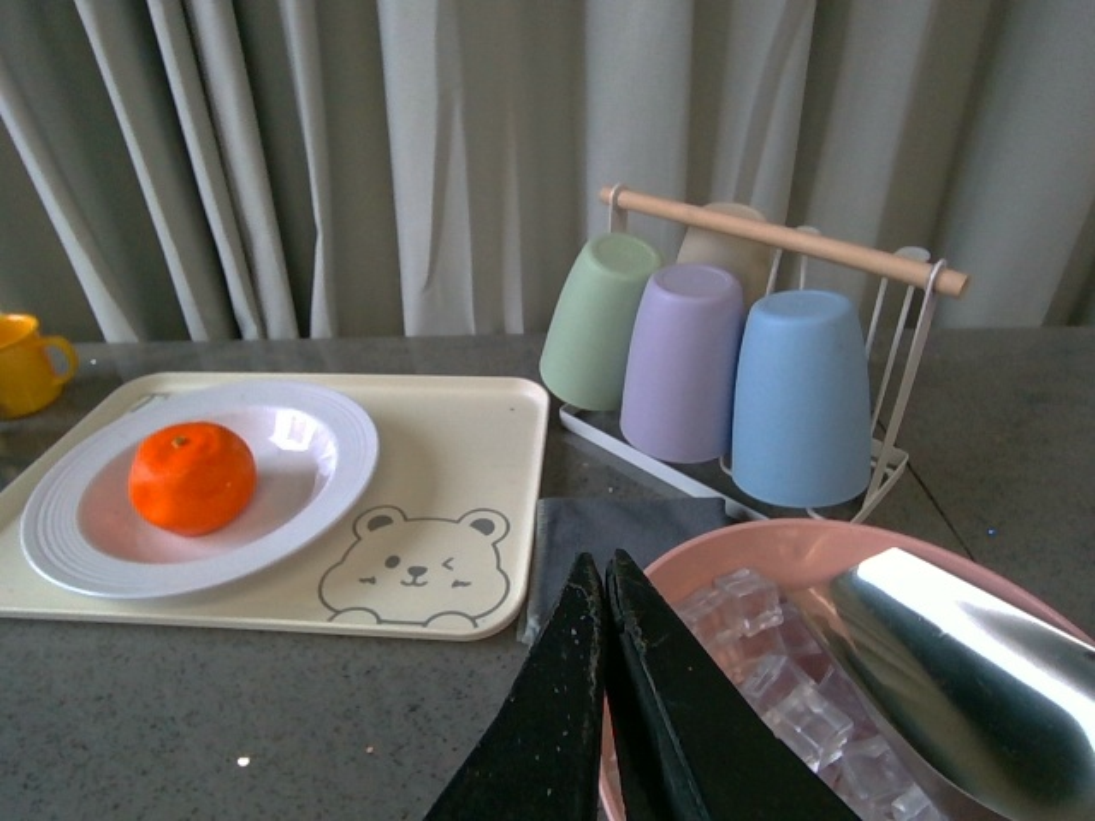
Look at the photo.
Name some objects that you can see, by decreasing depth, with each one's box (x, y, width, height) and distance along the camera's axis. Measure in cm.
1. yellow mug: [0, 315, 79, 104]; 57.5 cm
2. white plate: [21, 380, 357, 219]; 50.4 cm
3. green cup: [541, 233, 121, 177]; 45.7 cm
4. cream bear tray: [0, 373, 549, 267]; 43.6 cm
5. gray cloth: [517, 498, 217, 147]; 42.6 cm
6. orange fruit: [128, 421, 129, 114]; 41.7 cm
7. purple cup: [621, 263, 123, 201]; 40.5 cm
8. blue cup: [731, 289, 140, 219]; 36.3 cm
9. pink bowl: [601, 520, 491, 301]; 31.6 cm
10. clear ice cube: [713, 568, 71, 68]; 29.8 cm
11. clear ice cube: [763, 682, 91, 91]; 26.7 cm
12. clear ice cube: [838, 735, 76, 72]; 25.3 cm

